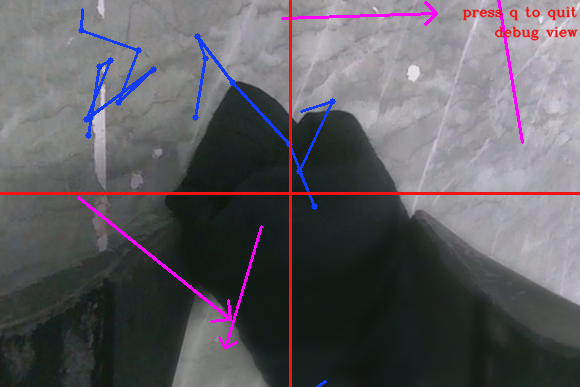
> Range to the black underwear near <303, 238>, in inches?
5.7
